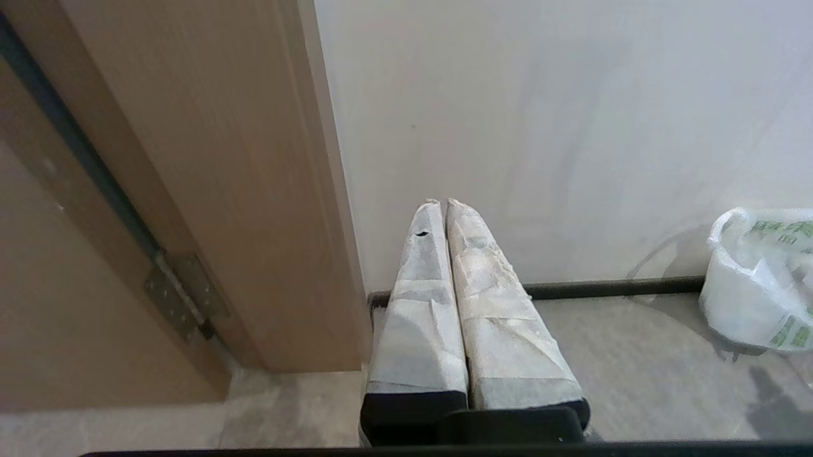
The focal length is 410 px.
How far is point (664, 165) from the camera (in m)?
0.678
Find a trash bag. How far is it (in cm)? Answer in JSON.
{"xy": [756, 286], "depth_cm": 66.5}
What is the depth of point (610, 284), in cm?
90.1
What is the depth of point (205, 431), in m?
0.725
